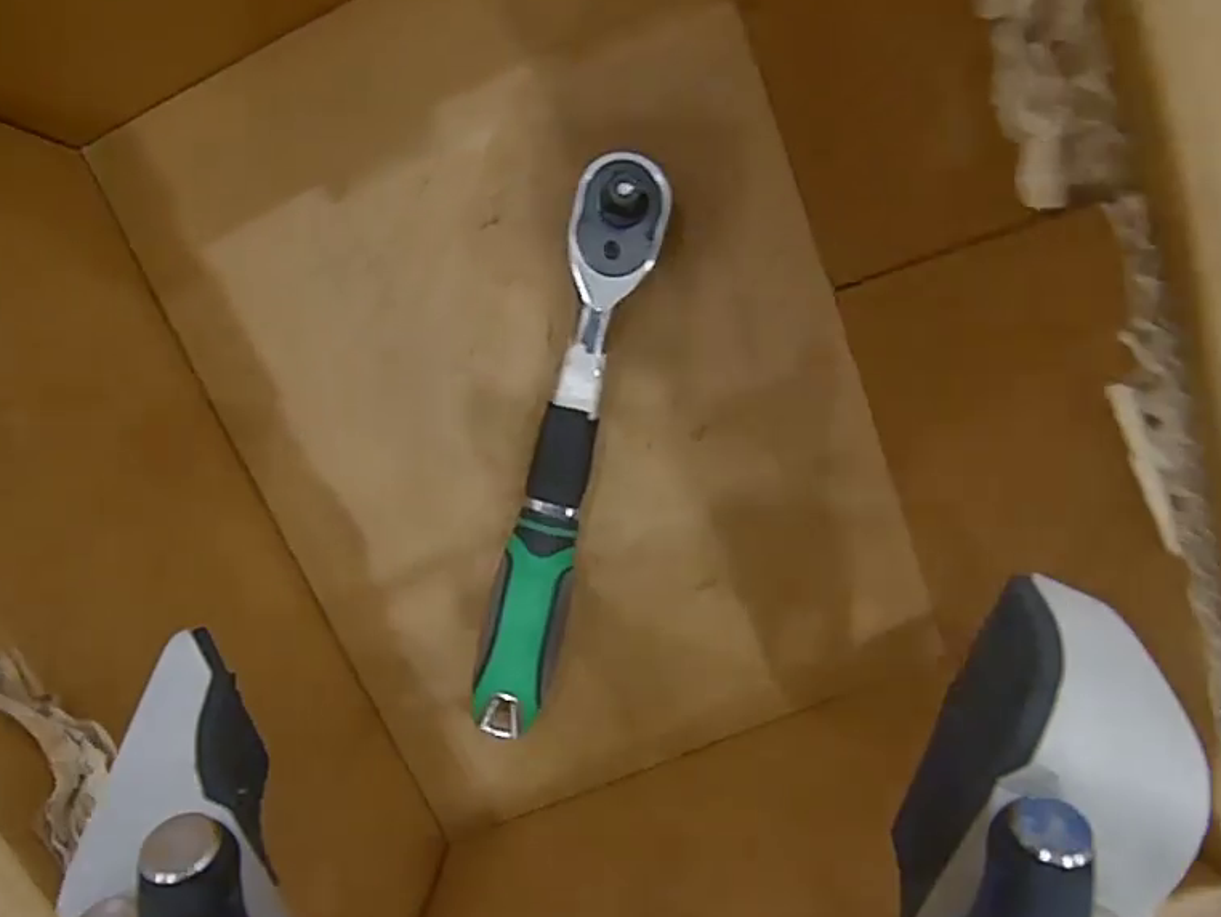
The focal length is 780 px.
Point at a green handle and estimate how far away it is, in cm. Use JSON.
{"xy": [531, 597], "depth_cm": 28.9}
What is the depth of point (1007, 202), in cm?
16.0
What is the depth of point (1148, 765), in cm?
8.3
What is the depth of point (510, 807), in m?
0.33
